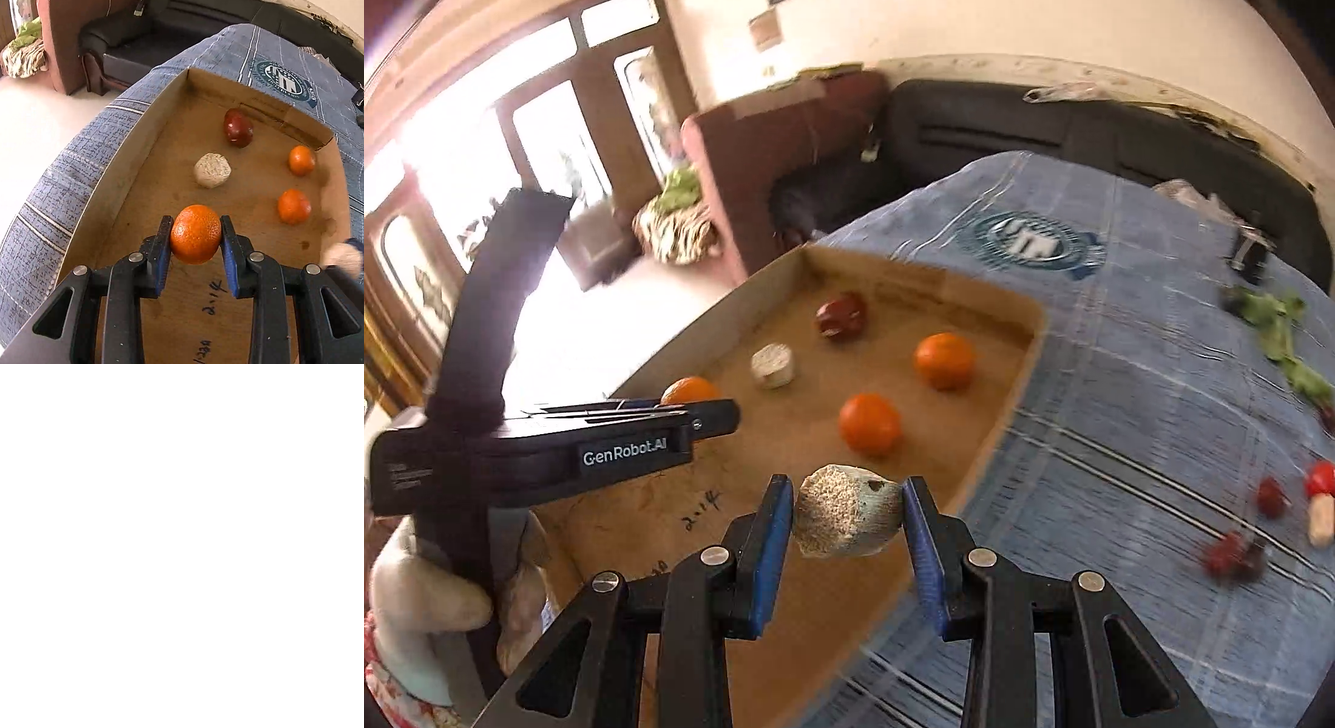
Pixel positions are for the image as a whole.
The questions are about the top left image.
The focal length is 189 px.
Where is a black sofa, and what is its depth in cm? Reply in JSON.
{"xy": [197, 12], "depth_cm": 94.0}
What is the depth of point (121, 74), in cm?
95.1
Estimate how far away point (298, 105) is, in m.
0.27
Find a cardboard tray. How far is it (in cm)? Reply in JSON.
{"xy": [136, 149], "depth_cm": 14.2}
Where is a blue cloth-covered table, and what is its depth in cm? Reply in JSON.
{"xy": [289, 58], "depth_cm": 38.2}
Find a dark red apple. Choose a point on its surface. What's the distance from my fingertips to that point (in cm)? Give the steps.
Where the fingertips would meet: pixel (196, 220), depth ≈ 13.1 cm
Dark red apple: pixel (237, 127), depth ≈ 17.0 cm
Ahead = object depth − fingertip depth = 17.0 − 13.1 = 3.9 cm
Right of the fingertips ≈ 3.9 cm
Down from the fingertips ≈ -7.6 cm
Total distance = √(ahead² + right² + down²) = √(3.9² + 3.9² + (-7.6)²) = 9.4 cm
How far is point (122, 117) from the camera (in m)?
0.18
